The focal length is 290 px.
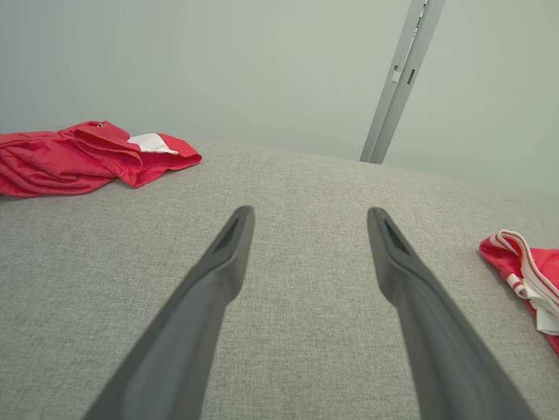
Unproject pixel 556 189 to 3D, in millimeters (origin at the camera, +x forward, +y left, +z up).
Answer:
(819, -882, 64)

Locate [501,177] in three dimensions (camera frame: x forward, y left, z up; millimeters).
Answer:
(808, -675, 98)

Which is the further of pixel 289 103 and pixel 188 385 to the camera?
pixel 289 103

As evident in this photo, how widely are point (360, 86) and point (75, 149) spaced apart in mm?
611

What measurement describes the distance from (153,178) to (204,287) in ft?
0.906

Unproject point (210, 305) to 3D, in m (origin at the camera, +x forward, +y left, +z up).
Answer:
(0.075, 0.018, -0.024)

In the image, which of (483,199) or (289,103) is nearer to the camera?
(483,199)

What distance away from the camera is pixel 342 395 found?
0.577 feet

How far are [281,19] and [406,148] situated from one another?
1.520 feet

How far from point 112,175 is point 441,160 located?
81.6 centimetres

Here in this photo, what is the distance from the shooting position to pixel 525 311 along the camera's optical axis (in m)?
0.242

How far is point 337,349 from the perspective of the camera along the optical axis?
196 millimetres

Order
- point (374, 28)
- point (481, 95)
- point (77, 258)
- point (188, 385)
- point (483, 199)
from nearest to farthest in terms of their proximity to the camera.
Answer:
point (188, 385), point (77, 258), point (483, 199), point (374, 28), point (481, 95)

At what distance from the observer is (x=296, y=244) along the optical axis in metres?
0.269

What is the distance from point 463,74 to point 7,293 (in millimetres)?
882

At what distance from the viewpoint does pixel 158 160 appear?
330mm

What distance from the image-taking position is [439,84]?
67.4 centimetres

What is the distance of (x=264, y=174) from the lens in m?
0.367

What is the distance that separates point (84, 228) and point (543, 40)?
3.178ft

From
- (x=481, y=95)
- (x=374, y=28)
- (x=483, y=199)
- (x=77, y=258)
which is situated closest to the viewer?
(x=77, y=258)

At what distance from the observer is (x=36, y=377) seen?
162 millimetres

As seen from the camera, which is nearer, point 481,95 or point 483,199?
point 483,199

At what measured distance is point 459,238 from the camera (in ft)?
1.032
